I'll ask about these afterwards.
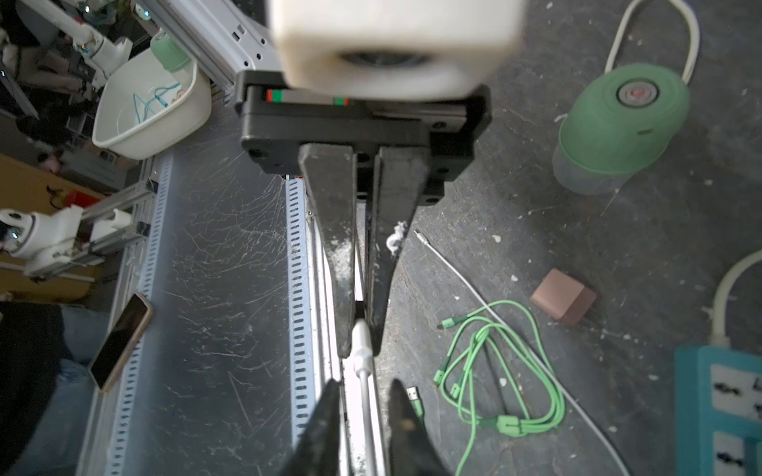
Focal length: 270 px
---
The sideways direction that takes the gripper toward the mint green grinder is right.
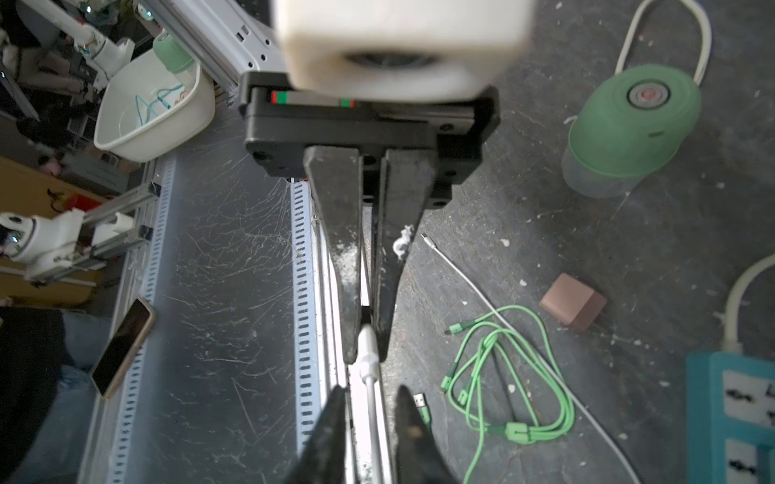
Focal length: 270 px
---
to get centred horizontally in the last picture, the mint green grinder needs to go left.
